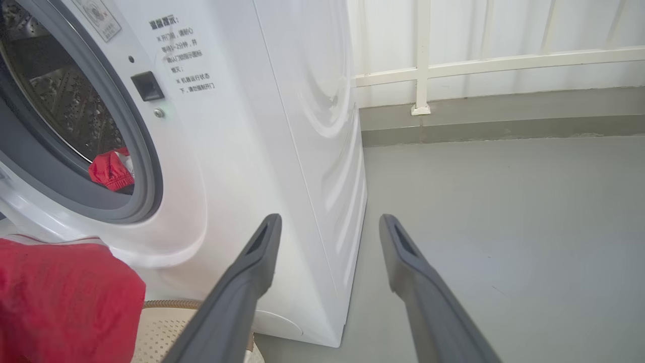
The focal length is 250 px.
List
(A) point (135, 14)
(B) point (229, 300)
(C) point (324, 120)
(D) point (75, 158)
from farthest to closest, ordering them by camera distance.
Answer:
(D) point (75, 158) > (C) point (324, 120) > (A) point (135, 14) > (B) point (229, 300)

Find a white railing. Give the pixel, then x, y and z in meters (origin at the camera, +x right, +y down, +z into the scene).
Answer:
(479, 63), at (0.509, -0.398, 0.784)

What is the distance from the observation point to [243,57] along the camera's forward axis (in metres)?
0.159

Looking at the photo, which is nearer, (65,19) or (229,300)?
(229,300)

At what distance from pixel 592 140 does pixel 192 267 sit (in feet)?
3.738

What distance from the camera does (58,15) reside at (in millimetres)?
170

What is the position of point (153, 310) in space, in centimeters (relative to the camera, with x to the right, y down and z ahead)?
(-29.1, 21.5, 41.4)

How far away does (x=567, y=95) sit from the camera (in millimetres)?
841

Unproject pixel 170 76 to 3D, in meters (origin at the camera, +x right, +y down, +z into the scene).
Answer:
(-0.103, -0.074, 0.163)

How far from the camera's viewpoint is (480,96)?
0.930 metres

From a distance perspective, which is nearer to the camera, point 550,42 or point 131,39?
point 131,39

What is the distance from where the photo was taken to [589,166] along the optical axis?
2.164ft

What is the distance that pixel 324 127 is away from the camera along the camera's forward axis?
1.046ft

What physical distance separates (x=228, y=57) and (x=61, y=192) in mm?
389

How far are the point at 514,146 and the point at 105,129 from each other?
3.601ft

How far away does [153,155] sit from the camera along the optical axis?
0.805ft

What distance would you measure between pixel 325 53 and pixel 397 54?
634 mm

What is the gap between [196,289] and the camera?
37.7 centimetres
